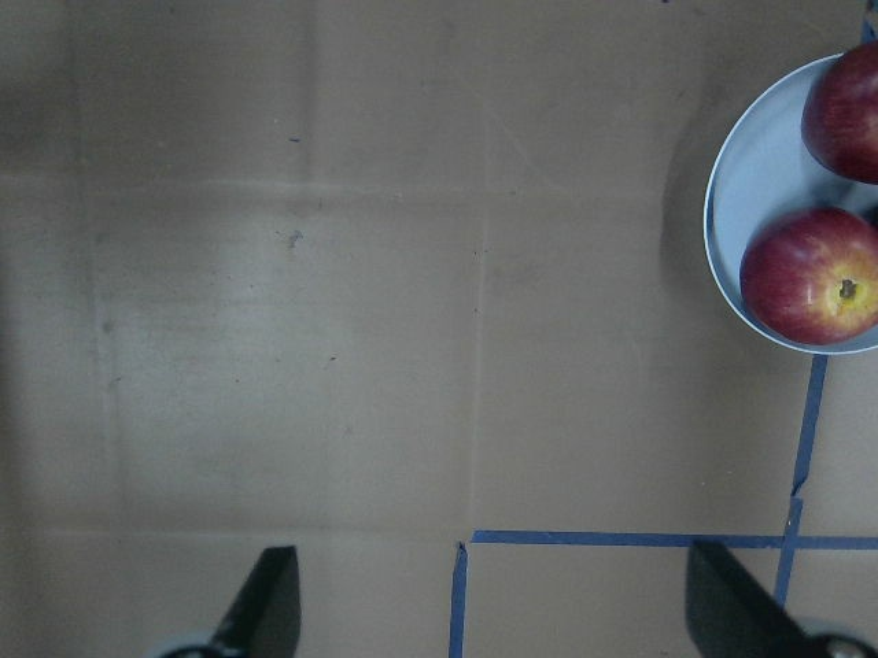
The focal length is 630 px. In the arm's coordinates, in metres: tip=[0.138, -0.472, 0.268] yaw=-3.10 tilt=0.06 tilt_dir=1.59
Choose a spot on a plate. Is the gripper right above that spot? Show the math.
Plate: at (734, 204)
Going straight down, the gripper lands at: (461, 355)
Gap right in the image ≈ 0.174 m
Gap up in the image ≈ 0.096 m
Image right, in the arm's axes = (cos(yaw), sin(yaw)) = (cos(-3.10), sin(-3.10)) = (-0.999, -0.042)
Image up, in the arm's axes = (-sin(yaw), cos(yaw)) = (0.042, -0.999)
Move = gap right · image right + gap up · image up = 0.174 · (-0.999, -0.042) + 0.096 · (0.042, -0.999) = (-0.170, -0.103) m
New position = tip + move = (0.138, -0.472) + (-0.170, -0.103) = (-0.032, -0.575) m
Length of the move = √((-0.170)² + (-0.103)²) = 0.199 m
Lined up (within 0.02 m)? 0.199 ≥ 0.02, so no
